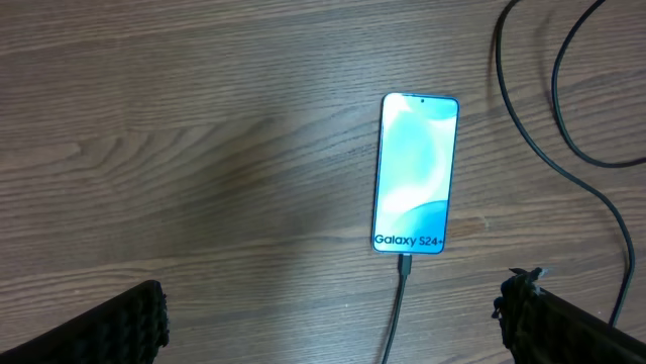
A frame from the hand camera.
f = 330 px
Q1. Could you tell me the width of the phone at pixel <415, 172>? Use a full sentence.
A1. The width across the phone at pixel <415, 172> works out to 7.4 cm.

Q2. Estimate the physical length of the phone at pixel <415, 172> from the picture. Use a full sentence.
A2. The true length of the phone at pixel <415, 172>, not its pixel size, is 15.7 cm.

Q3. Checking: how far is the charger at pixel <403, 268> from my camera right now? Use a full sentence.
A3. The distance between the lens and the charger at pixel <403, 268> is 34.0 cm.

